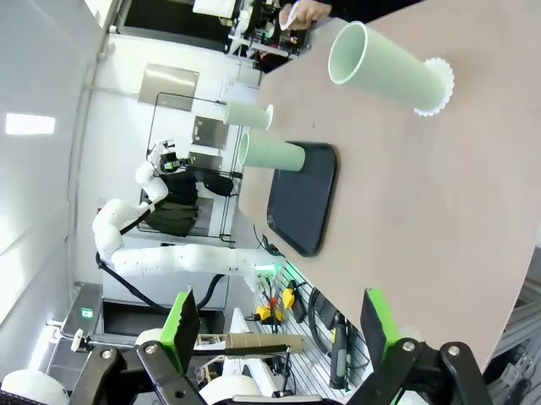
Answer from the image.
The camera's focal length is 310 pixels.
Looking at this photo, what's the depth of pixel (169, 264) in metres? 1.1 m
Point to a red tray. No red tray in view, so I can't say.
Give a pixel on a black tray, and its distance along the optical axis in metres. (304, 198), 0.8 m
